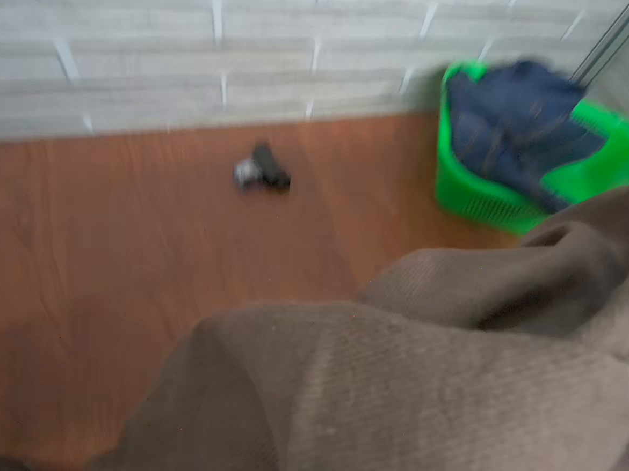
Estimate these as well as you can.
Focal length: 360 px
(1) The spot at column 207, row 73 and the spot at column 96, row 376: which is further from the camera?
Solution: the spot at column 207, row 73
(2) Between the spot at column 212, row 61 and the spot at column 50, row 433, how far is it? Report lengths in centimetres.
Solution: 44.5 centimeters
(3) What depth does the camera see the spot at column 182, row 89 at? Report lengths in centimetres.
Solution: 53.3 centimeters
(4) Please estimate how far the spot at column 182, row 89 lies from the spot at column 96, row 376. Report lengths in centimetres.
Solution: 36.0 centimeters
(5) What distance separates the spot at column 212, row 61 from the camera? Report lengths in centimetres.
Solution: 52.0 centimeters
